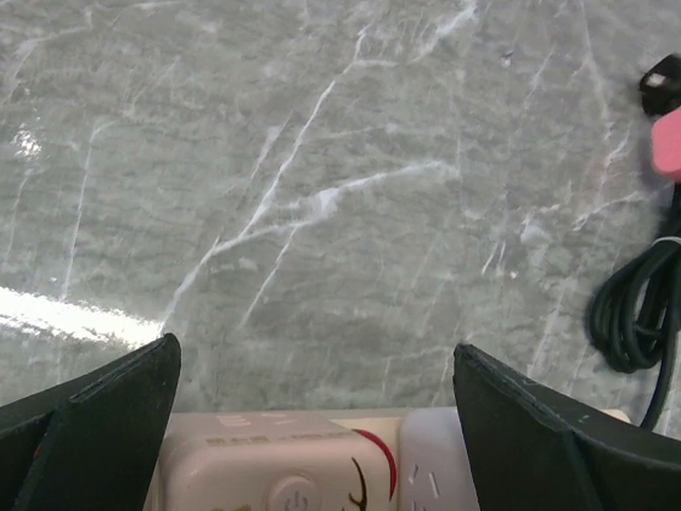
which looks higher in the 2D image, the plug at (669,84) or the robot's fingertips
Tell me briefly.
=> The plug at (669,84) is higher in the 2D image.
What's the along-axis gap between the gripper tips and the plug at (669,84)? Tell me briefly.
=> Approx. 27 centimetres.
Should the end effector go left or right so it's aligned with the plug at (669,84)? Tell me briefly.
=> Should be right.
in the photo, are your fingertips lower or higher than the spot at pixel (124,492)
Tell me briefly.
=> The fingertips are higher in the photo.
